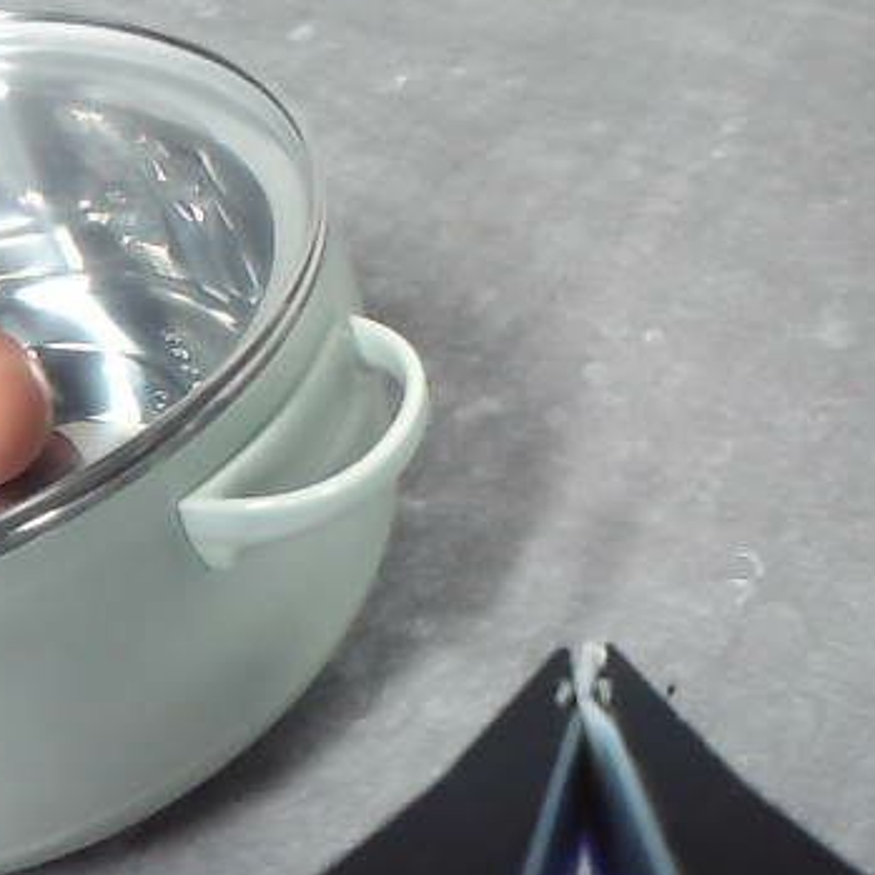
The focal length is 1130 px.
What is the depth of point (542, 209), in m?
0.53
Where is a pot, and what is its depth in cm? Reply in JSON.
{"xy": [68, 610], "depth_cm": 24.4}
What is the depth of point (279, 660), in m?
0.30
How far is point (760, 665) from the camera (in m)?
0.36
